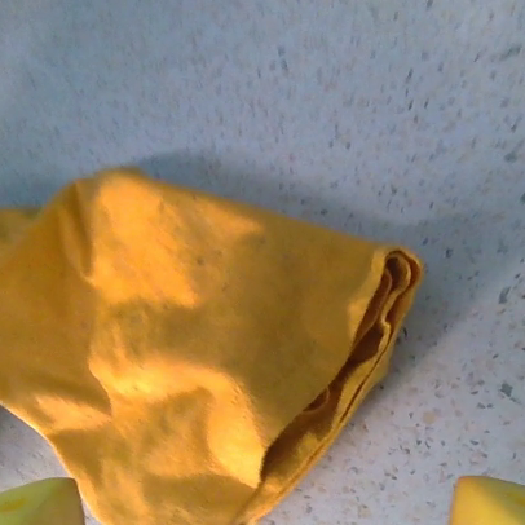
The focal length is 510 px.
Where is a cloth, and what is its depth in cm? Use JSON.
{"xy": [166, 349], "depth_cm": 20.3}
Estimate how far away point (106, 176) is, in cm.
23.5
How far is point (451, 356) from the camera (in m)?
0.18
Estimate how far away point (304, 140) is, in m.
0.23
